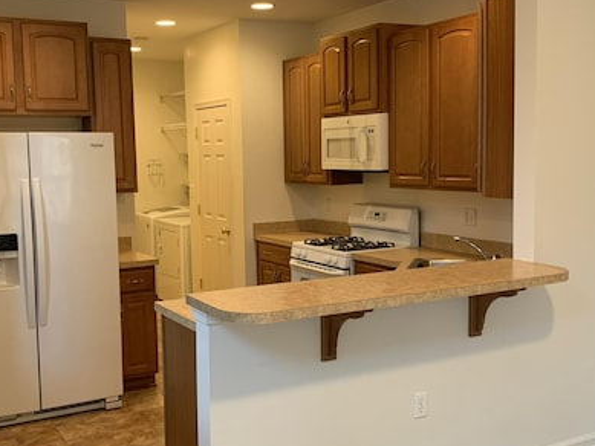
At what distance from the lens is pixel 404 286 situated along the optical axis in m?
2.96

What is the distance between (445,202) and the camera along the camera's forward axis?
489 cm

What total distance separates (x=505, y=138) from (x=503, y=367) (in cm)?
108

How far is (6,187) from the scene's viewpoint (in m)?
4.05

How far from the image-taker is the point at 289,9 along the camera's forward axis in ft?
18.0

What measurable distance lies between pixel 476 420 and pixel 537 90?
149 centimetres

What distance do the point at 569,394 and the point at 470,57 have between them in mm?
1828

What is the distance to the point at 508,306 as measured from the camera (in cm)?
345

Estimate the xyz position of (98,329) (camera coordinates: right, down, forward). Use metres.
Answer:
(-1.17, 0.63, 4.39)

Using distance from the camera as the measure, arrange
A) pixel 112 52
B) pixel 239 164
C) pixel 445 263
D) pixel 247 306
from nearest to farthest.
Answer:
pixel 247 306 < pixel 445 263 < pixel 112 52 < pixel 239 164

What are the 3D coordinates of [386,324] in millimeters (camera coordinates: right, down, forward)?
(366, 421, 3121)

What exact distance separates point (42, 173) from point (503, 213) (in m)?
2.67

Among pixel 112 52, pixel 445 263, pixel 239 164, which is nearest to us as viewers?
pixel 445 263

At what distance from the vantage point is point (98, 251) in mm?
4350

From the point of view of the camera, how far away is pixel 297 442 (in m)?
2.94

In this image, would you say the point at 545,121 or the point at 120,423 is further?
the point at 120,423

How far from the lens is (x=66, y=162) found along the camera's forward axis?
4.21 metres

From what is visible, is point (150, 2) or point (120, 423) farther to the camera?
point (150, 2)

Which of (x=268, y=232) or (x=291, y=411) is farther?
(x=268, y=232)

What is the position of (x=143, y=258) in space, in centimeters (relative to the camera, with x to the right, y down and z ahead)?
(-99, 23, 479)

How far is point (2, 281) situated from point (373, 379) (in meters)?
2.24

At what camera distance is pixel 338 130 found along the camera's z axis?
5.15m

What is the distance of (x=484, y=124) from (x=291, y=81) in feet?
7.65
